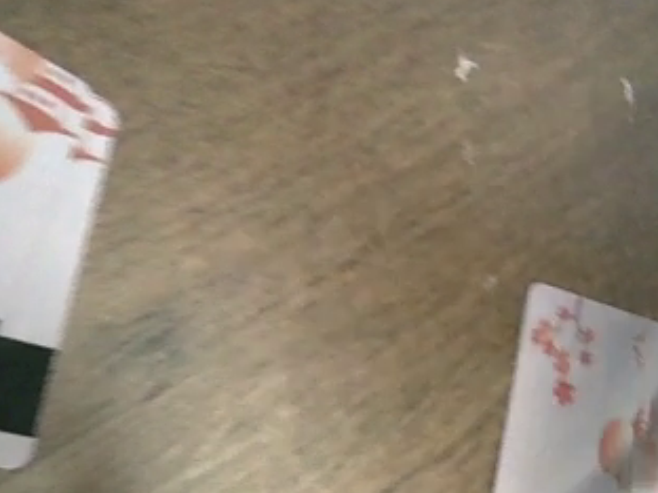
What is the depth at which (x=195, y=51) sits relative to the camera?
0.128 metres

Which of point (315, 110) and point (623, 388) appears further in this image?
point (623, 388)

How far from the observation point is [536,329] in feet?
0.558

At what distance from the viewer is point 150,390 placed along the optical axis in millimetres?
121

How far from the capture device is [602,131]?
183 mm

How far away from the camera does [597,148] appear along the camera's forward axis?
182 millimetres

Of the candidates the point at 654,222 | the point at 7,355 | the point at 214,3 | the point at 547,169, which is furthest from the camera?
the point at 654,222

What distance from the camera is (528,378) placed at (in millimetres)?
168

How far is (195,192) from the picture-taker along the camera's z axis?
0.416 feet

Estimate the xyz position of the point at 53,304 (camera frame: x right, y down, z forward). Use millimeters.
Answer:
(-39, 8, 112)

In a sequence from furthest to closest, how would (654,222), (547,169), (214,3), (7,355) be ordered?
(654,222)
(547,169)
(214,3)
(7,355)

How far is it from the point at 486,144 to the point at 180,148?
6.4 centimetres

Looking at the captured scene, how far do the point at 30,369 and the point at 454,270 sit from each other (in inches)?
3.18

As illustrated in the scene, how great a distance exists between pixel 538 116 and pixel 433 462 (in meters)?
0.071

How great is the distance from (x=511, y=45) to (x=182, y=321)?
0.286 feet

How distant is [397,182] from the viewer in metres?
0.150

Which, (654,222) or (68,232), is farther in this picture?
(654,222)

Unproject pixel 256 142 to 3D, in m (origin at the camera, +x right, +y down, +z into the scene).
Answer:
(-0.012, -0.016, 0.134)

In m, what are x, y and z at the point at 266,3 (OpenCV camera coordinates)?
(-0.010, -0.039, 0.136)

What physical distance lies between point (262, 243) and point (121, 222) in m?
0.024

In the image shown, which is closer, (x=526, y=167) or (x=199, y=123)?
(x=199, y=123)

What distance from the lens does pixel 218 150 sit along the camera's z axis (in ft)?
0.424

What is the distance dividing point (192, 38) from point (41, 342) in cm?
5.1
